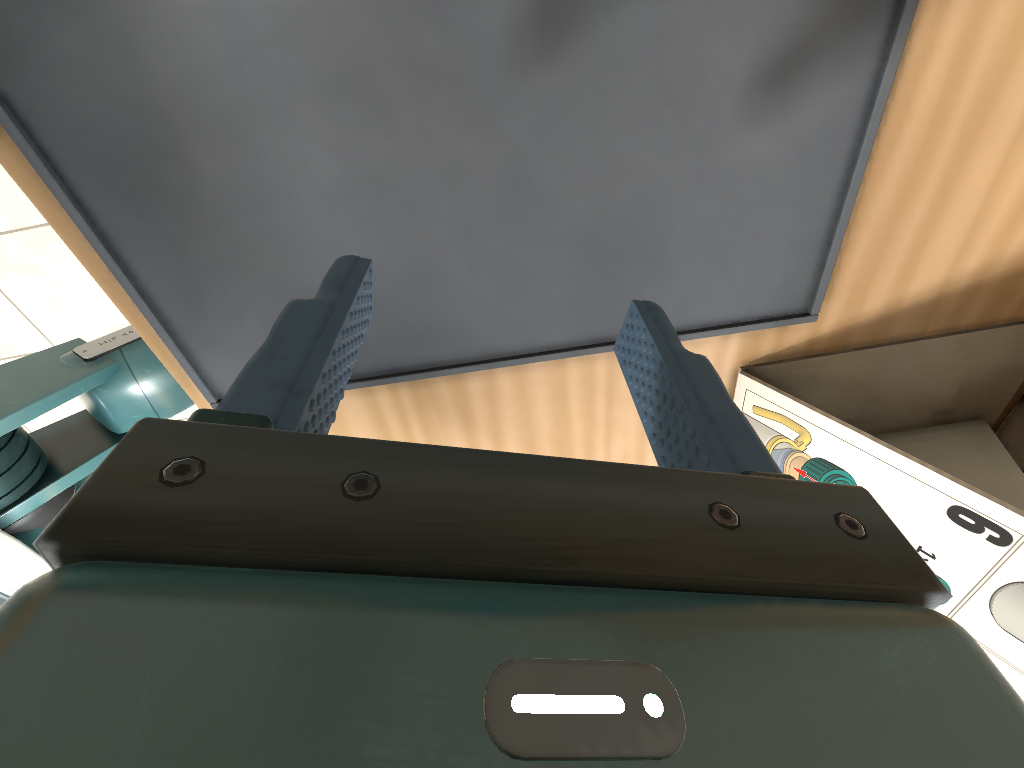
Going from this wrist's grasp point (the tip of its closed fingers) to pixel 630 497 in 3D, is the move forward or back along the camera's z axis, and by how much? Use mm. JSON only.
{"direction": "back", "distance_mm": 85}

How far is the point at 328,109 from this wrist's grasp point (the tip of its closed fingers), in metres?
0.115

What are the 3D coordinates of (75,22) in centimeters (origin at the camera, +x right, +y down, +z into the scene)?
(-15.5, -12.8, 16.5)

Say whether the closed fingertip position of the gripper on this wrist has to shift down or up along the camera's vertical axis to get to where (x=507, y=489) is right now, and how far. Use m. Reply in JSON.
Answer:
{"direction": "down", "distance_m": 0.039}

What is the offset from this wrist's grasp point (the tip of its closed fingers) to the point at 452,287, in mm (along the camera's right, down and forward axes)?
(-27, -24, 87)

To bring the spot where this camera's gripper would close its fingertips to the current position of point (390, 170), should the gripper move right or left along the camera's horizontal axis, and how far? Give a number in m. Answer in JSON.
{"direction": "left", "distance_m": 0.049}

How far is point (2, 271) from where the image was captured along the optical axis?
44.17 inches

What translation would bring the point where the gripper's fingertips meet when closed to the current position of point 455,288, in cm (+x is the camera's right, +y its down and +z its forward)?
(-2.6, -2.4, 8.7)

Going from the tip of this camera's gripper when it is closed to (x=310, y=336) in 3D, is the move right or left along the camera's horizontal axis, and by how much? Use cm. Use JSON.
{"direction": "left", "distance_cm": 4.1}

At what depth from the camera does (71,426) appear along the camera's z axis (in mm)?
546

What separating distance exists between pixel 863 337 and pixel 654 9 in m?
0.223

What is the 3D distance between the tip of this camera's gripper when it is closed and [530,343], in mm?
112

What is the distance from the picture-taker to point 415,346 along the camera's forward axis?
25.9cm

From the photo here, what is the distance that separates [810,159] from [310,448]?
9.52 inches

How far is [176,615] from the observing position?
0.043m

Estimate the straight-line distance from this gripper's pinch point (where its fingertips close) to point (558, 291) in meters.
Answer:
0.098

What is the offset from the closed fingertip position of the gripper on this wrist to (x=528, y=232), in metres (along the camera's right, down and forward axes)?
(0.011, -0.047, 0.071)

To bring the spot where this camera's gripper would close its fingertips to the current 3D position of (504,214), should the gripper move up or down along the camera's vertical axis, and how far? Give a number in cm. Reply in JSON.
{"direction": "up", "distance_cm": 5.4}

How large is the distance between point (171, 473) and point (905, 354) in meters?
0.368

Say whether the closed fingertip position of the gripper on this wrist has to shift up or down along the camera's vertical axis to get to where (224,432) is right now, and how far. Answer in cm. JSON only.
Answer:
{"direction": "down", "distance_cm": 3.1}
